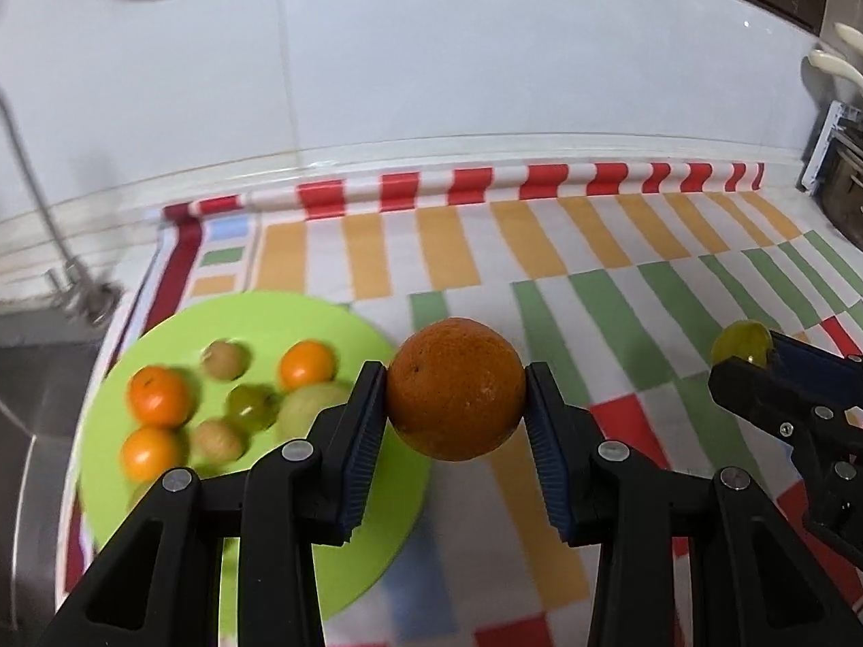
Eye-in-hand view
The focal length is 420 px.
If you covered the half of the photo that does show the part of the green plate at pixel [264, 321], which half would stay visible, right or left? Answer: Right.
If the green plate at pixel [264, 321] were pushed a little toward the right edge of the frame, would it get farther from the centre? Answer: No.
